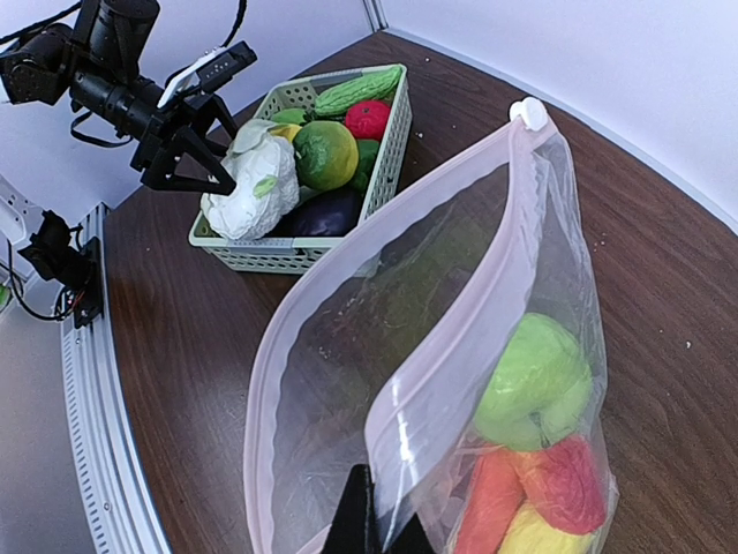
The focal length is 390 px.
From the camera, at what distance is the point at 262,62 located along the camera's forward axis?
0.685m

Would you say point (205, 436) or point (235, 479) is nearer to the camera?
point (235, 479)

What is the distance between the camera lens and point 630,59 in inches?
13.48

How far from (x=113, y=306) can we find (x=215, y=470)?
330mm

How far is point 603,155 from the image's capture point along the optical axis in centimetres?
40.9

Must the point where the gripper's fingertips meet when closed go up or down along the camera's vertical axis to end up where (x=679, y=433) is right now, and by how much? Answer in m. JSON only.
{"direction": "down", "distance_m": 0.081}

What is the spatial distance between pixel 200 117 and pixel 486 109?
0.374m

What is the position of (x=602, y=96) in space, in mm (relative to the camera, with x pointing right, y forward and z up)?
(300, 418, 234)

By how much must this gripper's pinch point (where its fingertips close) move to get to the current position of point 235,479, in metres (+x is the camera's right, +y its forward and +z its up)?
(-0.138, 0.241, -0.147)

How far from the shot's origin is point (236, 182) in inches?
13.30

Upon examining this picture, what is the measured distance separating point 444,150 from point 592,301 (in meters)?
0.265

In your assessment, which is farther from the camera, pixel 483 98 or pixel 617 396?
pixel 483 98

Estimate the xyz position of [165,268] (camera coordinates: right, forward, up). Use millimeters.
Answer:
(-305, 516, 9)

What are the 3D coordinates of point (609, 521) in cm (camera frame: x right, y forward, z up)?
(18.9, 23.1, -19.8)

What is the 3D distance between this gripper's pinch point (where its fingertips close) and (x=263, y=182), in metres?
0.292

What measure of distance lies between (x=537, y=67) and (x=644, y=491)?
1.788 feet

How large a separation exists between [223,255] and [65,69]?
273 mm

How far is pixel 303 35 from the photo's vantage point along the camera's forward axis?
0.693m

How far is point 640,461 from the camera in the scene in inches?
9.74

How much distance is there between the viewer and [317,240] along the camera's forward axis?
1.137ft

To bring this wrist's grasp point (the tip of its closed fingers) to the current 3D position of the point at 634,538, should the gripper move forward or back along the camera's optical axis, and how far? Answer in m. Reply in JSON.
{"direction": "forward", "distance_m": 0.124}

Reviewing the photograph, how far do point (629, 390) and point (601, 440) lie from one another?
0.051m

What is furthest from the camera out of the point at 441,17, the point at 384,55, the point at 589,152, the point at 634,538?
the point at 384,55

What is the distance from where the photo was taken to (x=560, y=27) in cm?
39.9

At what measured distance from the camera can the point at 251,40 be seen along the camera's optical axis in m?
0.645

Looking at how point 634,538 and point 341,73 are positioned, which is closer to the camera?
point 634,538

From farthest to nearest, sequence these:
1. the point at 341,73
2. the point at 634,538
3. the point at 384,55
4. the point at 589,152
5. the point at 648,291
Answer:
the point at 384,55 → the point at 341,73 → the point at 589,152 → the point at 648,291 → the point at 634,538
